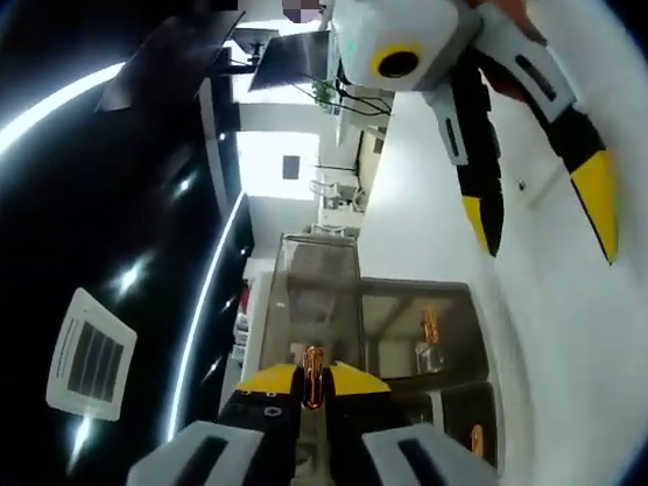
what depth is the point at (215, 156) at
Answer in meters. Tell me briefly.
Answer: Maybe 4.04 metres.
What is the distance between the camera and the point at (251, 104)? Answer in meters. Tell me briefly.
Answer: The point at (251, 104) sits about 3.92 metres away.
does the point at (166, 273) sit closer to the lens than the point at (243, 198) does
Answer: yes
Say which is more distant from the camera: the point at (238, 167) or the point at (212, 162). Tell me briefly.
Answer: That's the point at (238, 167).
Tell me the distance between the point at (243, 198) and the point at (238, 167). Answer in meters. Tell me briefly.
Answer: Around 0.74 metres, point to point.
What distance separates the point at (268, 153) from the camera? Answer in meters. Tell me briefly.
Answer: It's 4.57 metres away.
